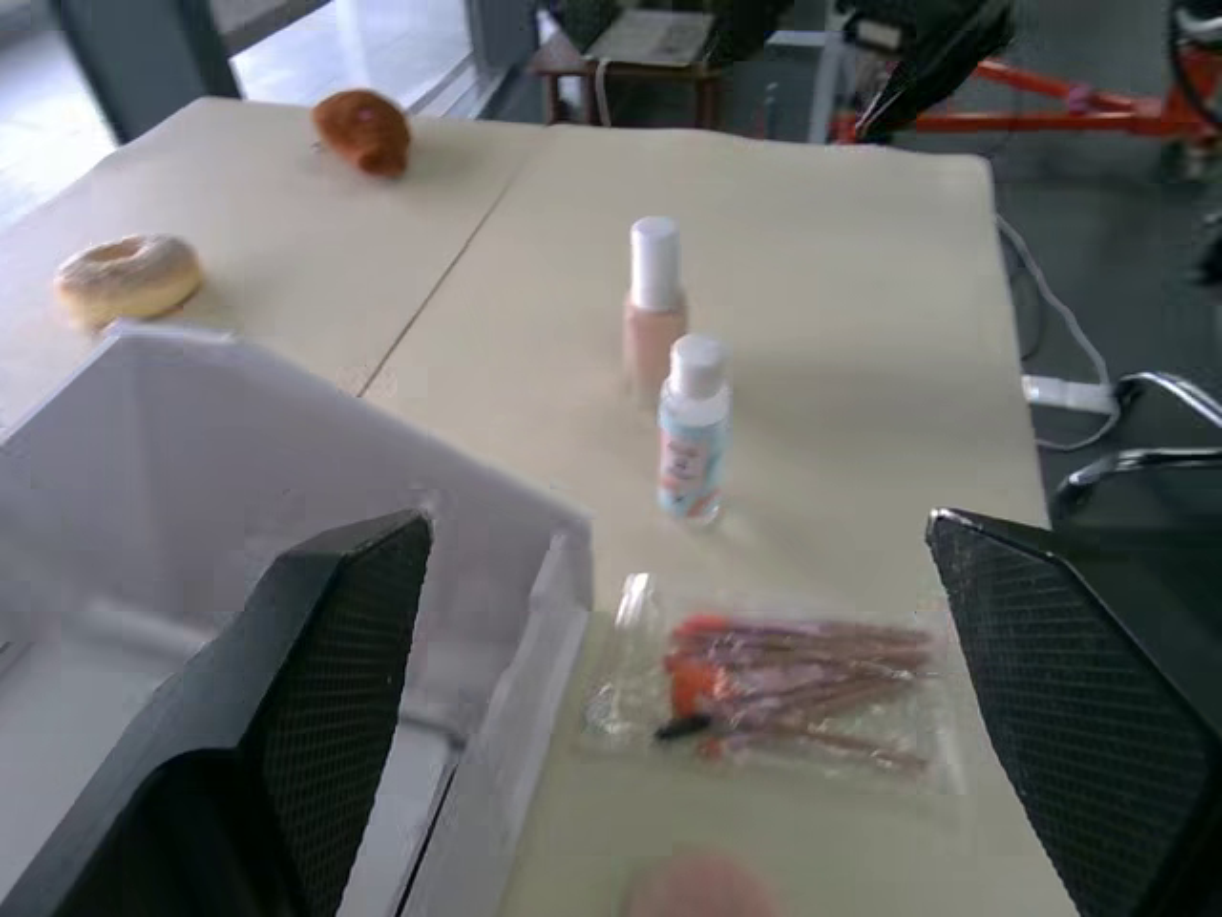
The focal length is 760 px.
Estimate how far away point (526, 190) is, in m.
0.63
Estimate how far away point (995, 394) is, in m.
0.43
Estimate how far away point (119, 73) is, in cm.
96.6
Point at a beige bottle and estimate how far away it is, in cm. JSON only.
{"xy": [655, 310], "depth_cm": 39.8}
